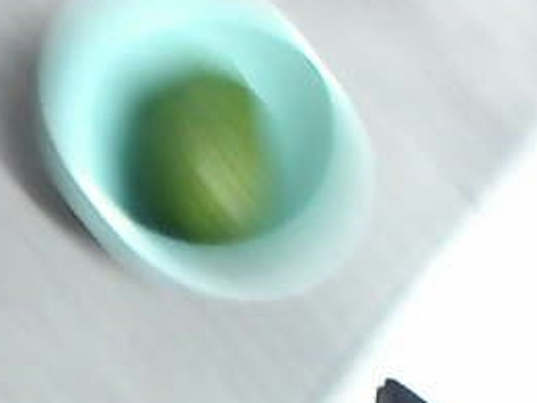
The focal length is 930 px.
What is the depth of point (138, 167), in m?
0.36
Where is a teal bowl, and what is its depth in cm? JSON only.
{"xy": [81, 85], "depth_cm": 36.4}
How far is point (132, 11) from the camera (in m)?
0.37
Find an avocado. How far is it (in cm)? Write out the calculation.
Pixel: (200, 157)
Opposite edges: (194, 68), (207, 245)
Size in the image = √((207 − 194)² + (245 − 68)²) = 177 px
True size ≈ 6.8 cm
Distance from the camera = focal length × true size ÷ size in the image = 930 × 6.8 ÷ 177 = 35.7 cm
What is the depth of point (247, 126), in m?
0.35
